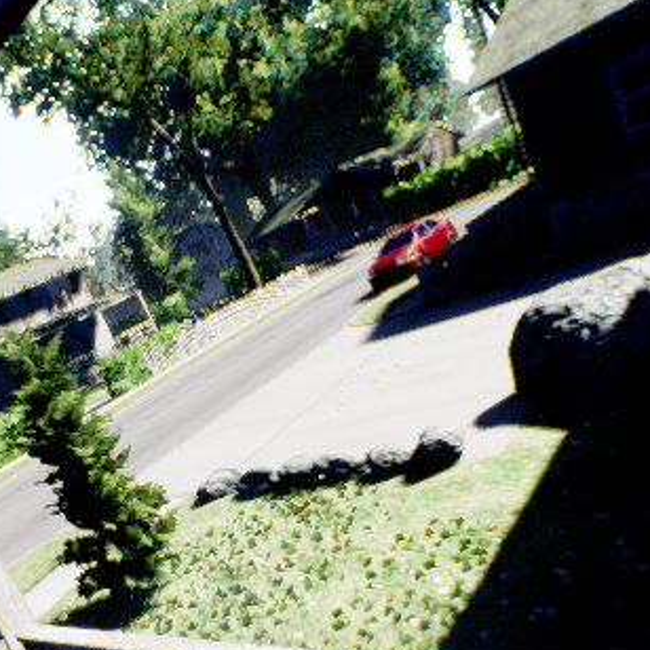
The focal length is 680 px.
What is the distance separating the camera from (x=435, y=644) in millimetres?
5143

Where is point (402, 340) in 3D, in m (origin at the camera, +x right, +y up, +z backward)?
(1.69, -0.50, -16.74)

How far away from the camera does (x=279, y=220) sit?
77162mm

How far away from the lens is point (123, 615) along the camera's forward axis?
759cm

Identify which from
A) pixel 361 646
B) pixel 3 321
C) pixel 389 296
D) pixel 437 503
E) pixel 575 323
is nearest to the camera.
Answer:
pixel 361 646

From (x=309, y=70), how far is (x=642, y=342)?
78.1 m

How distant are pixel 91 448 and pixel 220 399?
11658mm

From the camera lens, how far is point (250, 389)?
18.6 m

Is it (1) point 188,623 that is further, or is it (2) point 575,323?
(2) point 575,323

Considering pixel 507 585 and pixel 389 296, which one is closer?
pixel 507 585

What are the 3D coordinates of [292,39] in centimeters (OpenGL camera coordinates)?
(-435, 2919, -7937)

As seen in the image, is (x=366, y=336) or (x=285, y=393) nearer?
(x=285, y=393)

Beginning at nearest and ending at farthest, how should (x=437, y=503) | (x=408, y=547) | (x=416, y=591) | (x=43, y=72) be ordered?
1. (x=416, y=591)
2. (x=408, y=547)
3. (x=437, y=503)
4. (x=43, y=72)

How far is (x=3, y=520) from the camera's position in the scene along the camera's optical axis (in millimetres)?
15263

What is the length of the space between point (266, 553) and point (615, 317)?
190 inches

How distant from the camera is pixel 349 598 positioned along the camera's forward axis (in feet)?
20.6

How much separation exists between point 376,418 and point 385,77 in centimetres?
8382

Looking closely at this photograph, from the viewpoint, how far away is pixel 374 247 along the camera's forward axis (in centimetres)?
5019

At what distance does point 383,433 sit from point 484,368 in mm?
2321

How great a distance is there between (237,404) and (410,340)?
448cm

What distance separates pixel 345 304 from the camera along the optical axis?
27.5m

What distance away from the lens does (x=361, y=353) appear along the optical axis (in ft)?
56.2

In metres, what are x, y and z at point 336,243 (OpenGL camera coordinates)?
(0.64, 7.66, -73.43)
